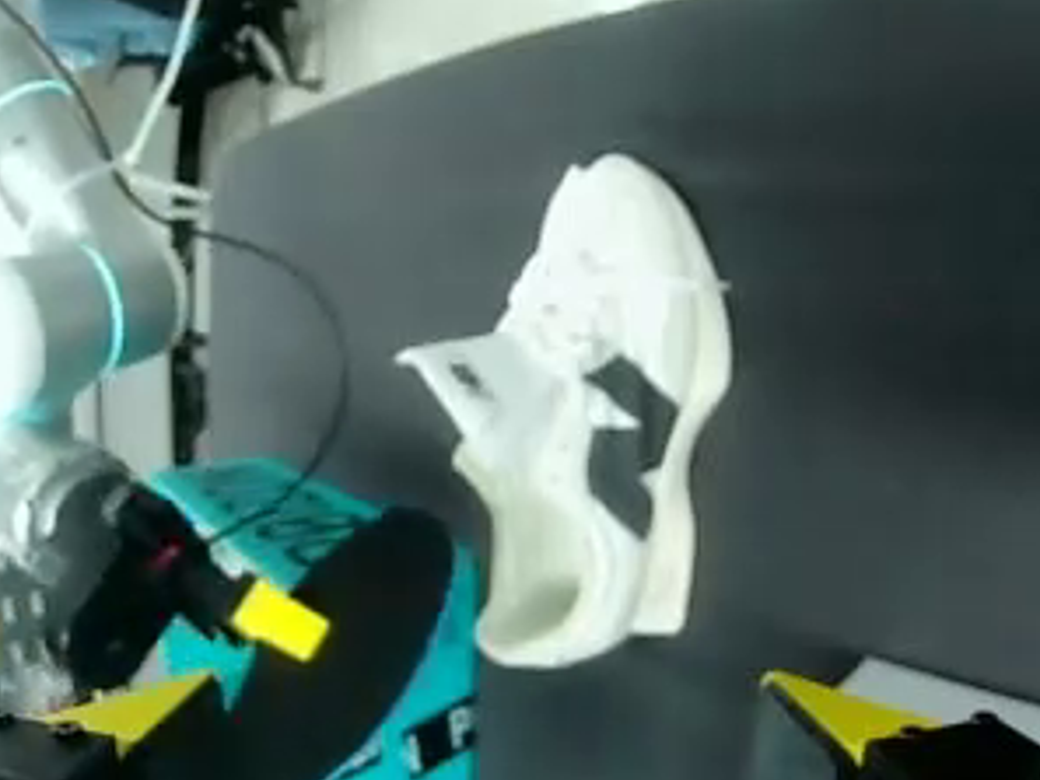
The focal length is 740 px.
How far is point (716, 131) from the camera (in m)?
0.387
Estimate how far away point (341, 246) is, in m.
0.695
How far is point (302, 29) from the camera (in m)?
2.267
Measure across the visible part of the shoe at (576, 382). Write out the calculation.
Actual size ≈ 23.9 cm
Opposite edges: (538, 245), (647, 636)
Size in pixels = √((647 − 538)² + (636 − 245)²) = 406 px
